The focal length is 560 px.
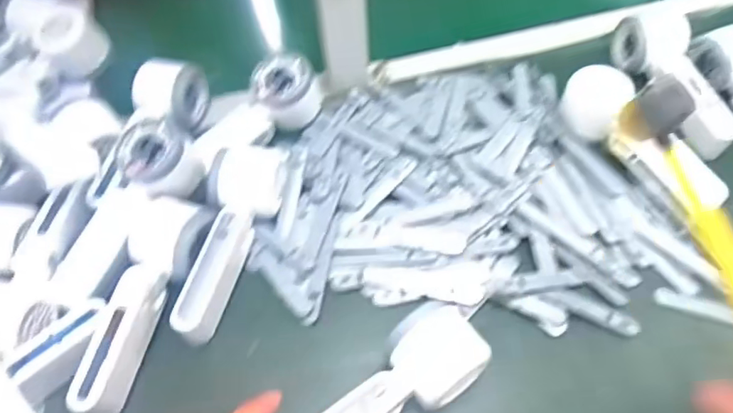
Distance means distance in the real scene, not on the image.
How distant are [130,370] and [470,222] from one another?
0.285 m

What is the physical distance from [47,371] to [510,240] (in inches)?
14.04

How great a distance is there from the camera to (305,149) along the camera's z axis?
20.49 inches

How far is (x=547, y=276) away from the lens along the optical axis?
451 millimetres

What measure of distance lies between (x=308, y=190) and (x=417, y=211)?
0.098 metres

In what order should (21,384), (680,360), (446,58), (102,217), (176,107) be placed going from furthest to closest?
(446,58)
(176,107)
(102,217)
(680,360)
(21,384)

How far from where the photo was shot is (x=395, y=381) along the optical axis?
383 mm

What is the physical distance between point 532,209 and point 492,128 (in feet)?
0.300

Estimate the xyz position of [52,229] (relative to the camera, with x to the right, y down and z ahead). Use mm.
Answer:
(-251, 18, 449)

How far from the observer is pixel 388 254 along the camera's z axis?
465mm

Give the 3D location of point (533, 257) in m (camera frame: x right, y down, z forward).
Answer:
(0.138, 0.042, 0.461)

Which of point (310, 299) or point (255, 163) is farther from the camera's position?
point (255, 163)

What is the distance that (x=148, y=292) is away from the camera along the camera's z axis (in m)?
0.420

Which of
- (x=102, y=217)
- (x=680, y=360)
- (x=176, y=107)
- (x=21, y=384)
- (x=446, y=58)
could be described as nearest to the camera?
(x=21, y=384)

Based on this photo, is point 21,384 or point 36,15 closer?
point 21,384

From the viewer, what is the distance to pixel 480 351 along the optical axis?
1.270 ft

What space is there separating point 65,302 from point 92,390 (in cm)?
8.9

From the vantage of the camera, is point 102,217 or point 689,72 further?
point 689,72

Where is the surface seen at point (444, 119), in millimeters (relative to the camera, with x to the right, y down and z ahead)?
(76, -85, 537)

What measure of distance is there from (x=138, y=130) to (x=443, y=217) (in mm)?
265

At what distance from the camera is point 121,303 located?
41.4 cm

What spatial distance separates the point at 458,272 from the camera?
1.481ft

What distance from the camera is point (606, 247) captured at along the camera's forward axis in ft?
1.546
